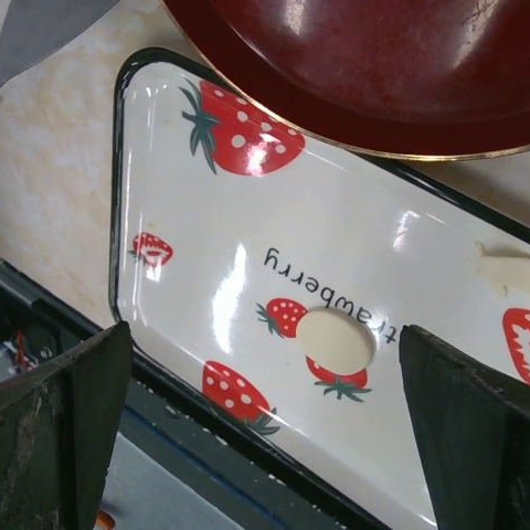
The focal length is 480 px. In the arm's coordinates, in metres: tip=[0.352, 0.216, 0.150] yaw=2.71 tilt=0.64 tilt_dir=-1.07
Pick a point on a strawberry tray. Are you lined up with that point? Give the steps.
Strawberry tray: pixel (273, 226)
Where the gripper would land, going straight down: (399, 203)
Gap right in the picture ≈ -0.078 m
Gap up in the picture ≈ -0.032 m
Picture right, in the arm's axes = (cos(yaw), sin(yaw)) = (cos(2.71), sin(2.71)) = (-0.908, 0.418)
Picture up, in the arm's axes = (-sin(yaw), cos(yaw)) = (-0.418, -0.908)
Move = gap right × picture right + gap up × picture up = -0.078 × (-0.908, 0.418) + (-0.032) × (-0.418, -0.908) = (0.084, -0.004) m
Goal = tip + move = (0.352, 0.216) + (0.084, -0.004) = (0.436, 0.212) m
Length of the move = √(0.084² + (-0.004)²) = 0.084 m
Lined up (within 0.02 m)? 0.084 ≥ 0.02, so no
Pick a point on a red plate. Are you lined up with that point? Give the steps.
Red plate: pixel (428, 80)
Where the gripper would land, going straight down: (399, 203)
Gap right in the picture ≈ 0.006 m
Gap up in the picture ≈ 0.061 m
Picture right, in the arm's axes = (cos(yaw), sin(yaw)) = (cos(2.71), sin(2.71)) = (-0.908, 0.418)
Picture up, in the arm's axes = (-sin(yaw), cos(yaw)) = (-0.418, -0.908)
Move = gap right × picture right + gap up × picture up = 0.006 × (-0.908, 0.418) + 0.061 × (-0.418, -0.908) = (-0.031, -0.053) m
Goal = tip + move = (0.352, 0.216) + (-0.031, -0.053) = (0.321, 0.163) m
Length of the move = √((-0.031)² + (-0.053)²) = 0.061 m
Lined up (within 0.02 m)? 0.061 ≥ 0.02, so no
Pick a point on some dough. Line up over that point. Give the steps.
Dough: pixel (335, 339)
Where the gripper would land, going straight down: (399, 203)
Gap right in the picture ≈ -0.031 m
Gap up in the picture ≈ -0.101 m
Picture right, in the arm's axes = (cos(yaw), sin(yaw)) = (cos(2.71), sin(2.71)) = (-0.908, 0.418)
Picture up, in the arm's axes = (-sin(yaw), cos(yaw)) = (-0.418, -0.908)
Move = gap right × picture right + gap up × picture up = -0.031 × (-0.908, 0.418) + (-0.101) × (-0.418, -0.908) = (0.070, 0.079) m
Goal = tip + move = (0.352, 0.216) + (0.070, 0.079) = (0.422, 0.295) m
Length of the move = √(0.070² + 0.079²) = 0.106 m
Lined up before the move (within 0.02 m)? 0.106 ≥ 0.02, so no
